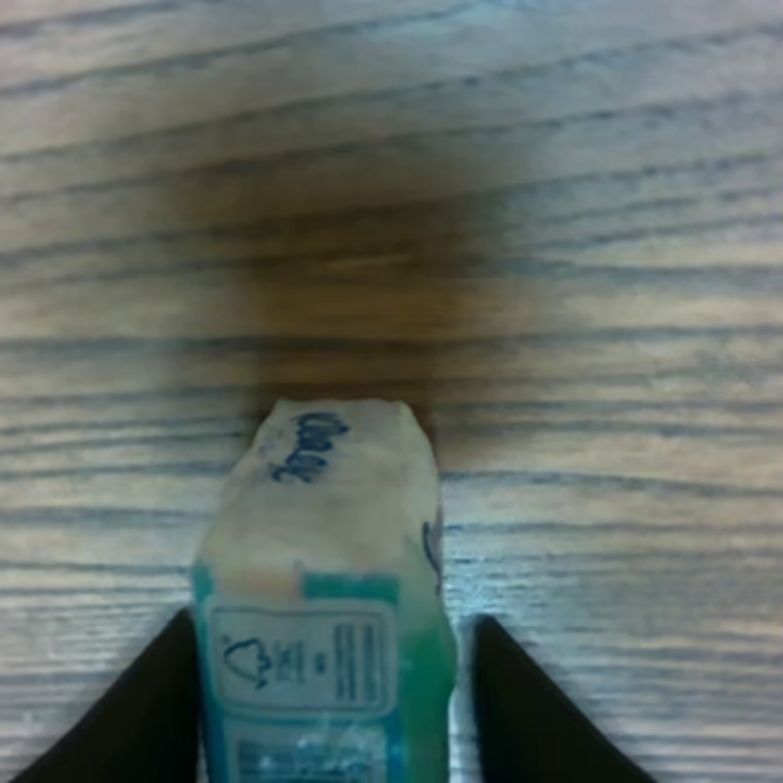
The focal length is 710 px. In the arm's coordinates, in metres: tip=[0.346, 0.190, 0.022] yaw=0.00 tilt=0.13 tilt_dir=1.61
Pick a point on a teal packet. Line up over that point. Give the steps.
Teal packet: at (327, 640)
Going straight down, the gripper lands at: (355, 647)
Error right in the image ≈ -0.003 m
Error up in the image ≈ 0.016 m
Image right, in the arm's axes = (cos(yaw), sin(yaw)) = (cos(0.00), sin(0.00)) = (1.000, 0.000)
Image up, in the arm's axes = (-sin(yaw), cos(yaw)) = (0.000, 1.000)
Move = error right × image right + error up × image up = -0.003 × (1.000, 0.000) + 0.016 × (0.000, 1.000) = (-0.003, 0.016) m
New position = tip + move = (0.346, 0.190) + (-0.003, 0.016) = (0.343, 0.206) m
Length of the move = √((-0.003)² + 0.016²) = 0.016 m
Lined up already (within 0.02 m)? 0.016 < 0.02, so yes
